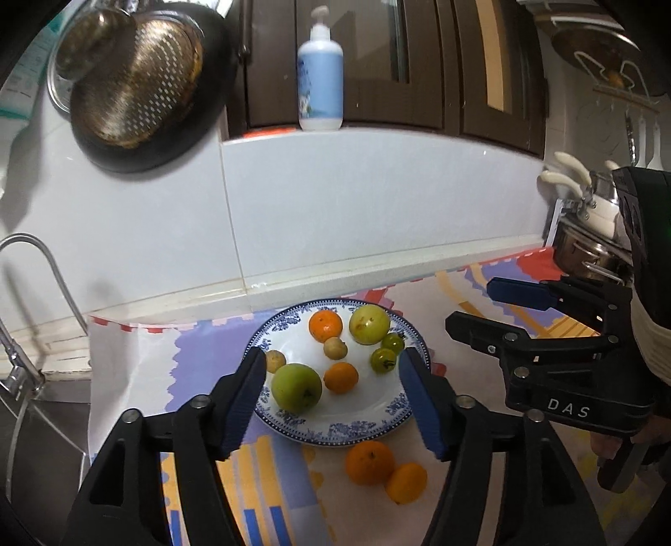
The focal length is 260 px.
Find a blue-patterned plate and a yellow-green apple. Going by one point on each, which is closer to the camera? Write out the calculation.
Blue-patterned plate: pixel (378, 424), depth ≈ 21.2 cm
Yellow-green apple: pixel (369, 324), depth ≈ 29.0 cm
Compare the depths: 21.2 < 29.0
Answer: blue-patterned plate
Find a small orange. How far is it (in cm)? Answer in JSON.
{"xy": [341, 377], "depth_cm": 24.6}
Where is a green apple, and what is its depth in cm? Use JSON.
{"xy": [297, 387], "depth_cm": 21.9}
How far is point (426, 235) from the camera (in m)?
0.404
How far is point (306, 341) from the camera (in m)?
0.322
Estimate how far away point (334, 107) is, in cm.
26.9
